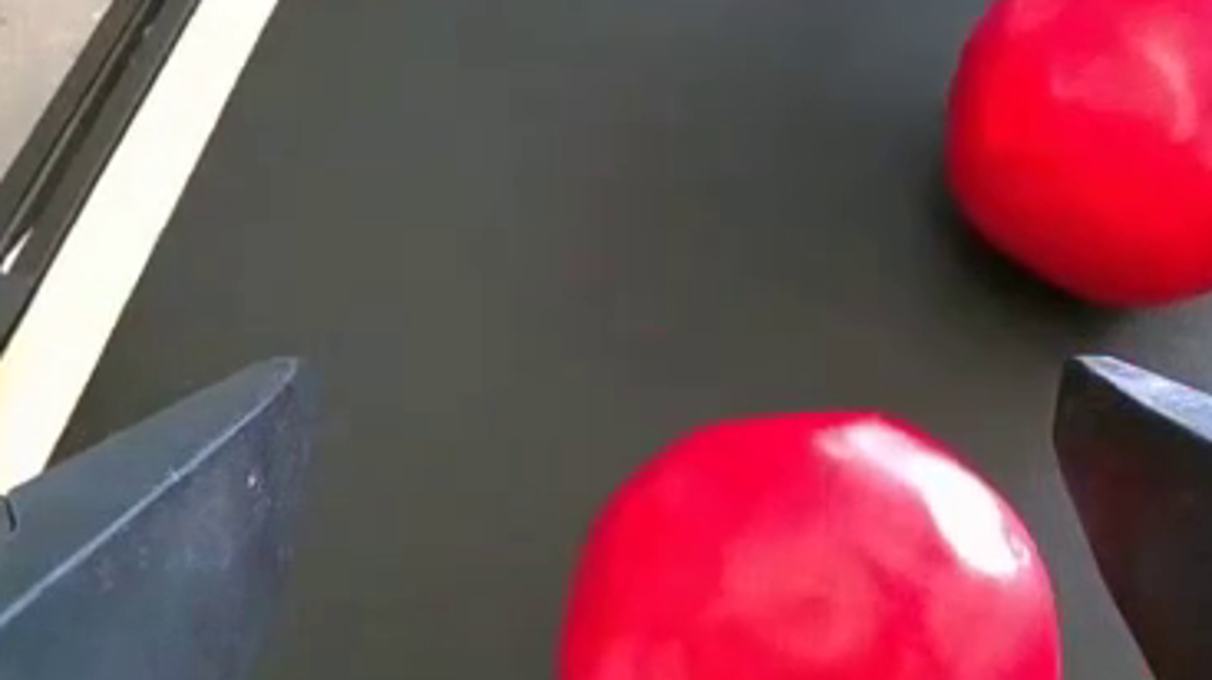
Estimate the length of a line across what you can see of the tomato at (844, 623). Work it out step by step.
True size ≈ 6.5 cm
Edges: (563, 623), (1058, 623)
Size in the image = 1058 - 563 = 495 px
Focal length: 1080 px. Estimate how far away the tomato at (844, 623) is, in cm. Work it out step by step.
Distance from the camera = focal length · true size / size in the image = 1080 · 6.5 / 495 = 14.2 cm
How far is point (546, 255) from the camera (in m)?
0.225
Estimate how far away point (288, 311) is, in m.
0.219
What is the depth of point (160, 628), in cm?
7.7
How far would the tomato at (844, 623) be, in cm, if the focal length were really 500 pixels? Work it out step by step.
Distance from the camera = focal length · true size / size in the image = 500 · 6.5 / 495 = 6.6 cm
